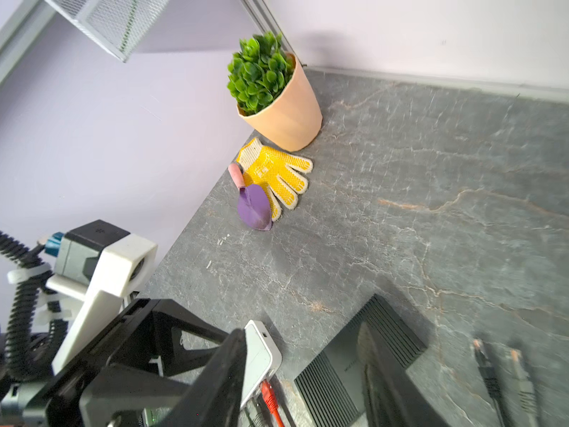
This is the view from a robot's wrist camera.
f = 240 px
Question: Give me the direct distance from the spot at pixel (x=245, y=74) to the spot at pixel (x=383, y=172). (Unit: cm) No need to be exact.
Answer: 27

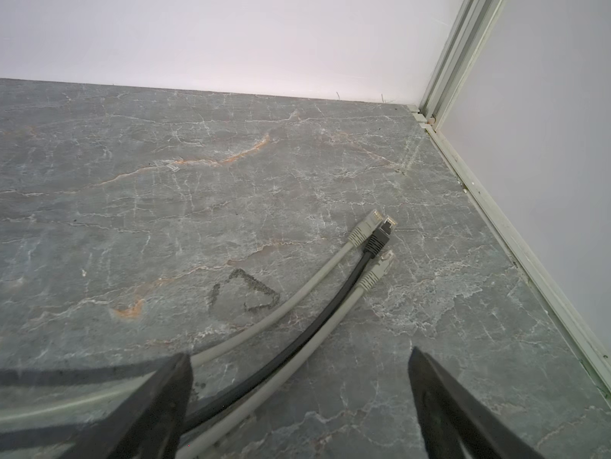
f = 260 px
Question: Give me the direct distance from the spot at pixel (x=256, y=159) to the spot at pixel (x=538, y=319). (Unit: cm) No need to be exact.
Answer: 28

